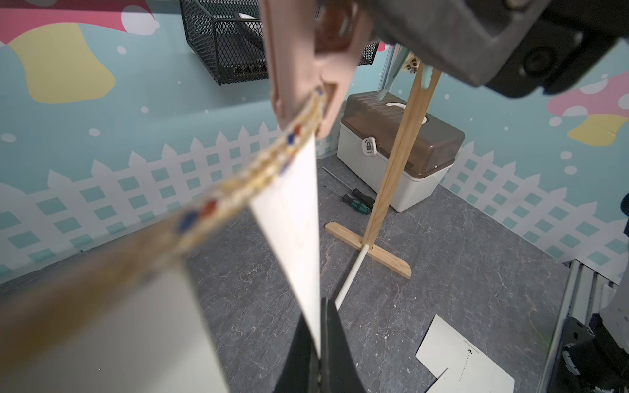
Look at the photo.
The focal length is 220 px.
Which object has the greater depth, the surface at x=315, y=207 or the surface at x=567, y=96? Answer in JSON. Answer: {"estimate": "surface at x=567, y=96"}
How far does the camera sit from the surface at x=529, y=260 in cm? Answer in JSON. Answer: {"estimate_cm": 58}
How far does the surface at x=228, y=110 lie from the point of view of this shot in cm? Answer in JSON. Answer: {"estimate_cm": 54}
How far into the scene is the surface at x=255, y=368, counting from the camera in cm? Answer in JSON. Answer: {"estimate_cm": 35}
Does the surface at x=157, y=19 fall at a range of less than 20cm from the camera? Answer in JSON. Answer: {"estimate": false}
